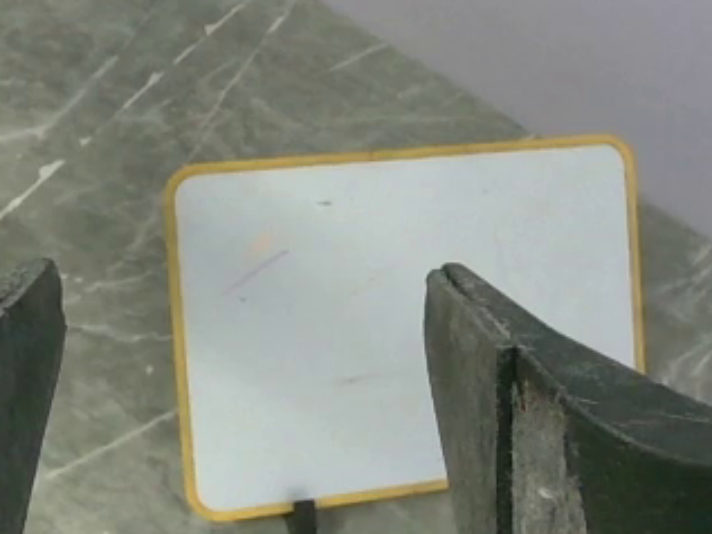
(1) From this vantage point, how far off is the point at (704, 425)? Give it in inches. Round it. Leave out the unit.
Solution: 3
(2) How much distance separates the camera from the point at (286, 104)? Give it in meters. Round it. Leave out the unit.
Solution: 0.71
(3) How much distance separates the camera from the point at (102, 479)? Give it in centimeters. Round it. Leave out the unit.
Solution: 55
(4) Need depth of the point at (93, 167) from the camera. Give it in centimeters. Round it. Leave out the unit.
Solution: 66
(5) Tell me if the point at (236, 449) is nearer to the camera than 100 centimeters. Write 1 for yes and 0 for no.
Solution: 1
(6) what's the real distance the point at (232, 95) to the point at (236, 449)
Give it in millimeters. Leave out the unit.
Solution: 308
